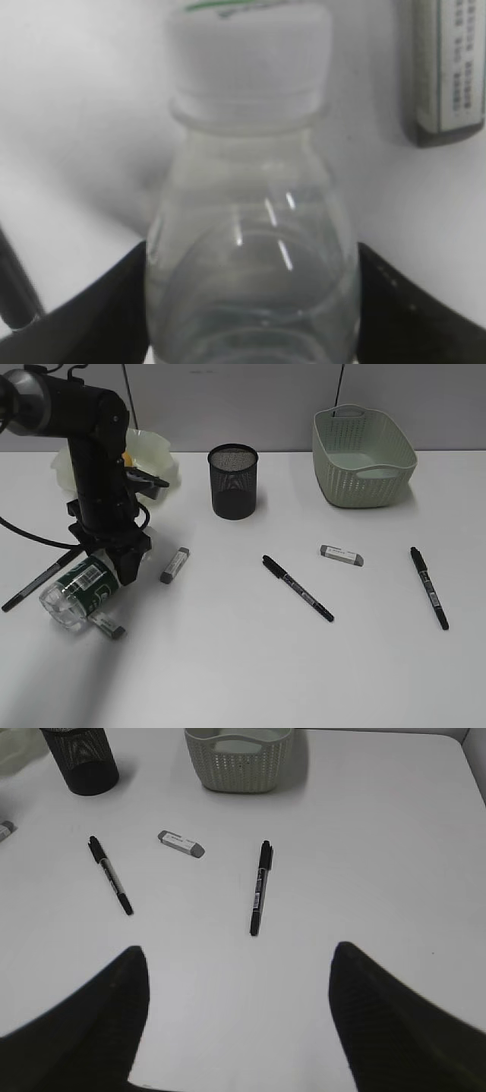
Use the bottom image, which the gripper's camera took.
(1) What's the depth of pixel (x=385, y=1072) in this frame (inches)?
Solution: Approximately 3.3 in.
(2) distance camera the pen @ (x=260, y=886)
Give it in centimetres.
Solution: 43.0 cm or so.
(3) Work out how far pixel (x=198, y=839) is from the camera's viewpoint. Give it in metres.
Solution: I'd estimate 0.491 m.
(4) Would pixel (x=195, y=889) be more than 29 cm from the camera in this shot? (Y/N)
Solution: Y
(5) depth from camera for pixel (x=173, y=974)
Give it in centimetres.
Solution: Roughly 37.6 cm from the viewpoint.
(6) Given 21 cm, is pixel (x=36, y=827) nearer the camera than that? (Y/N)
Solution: N
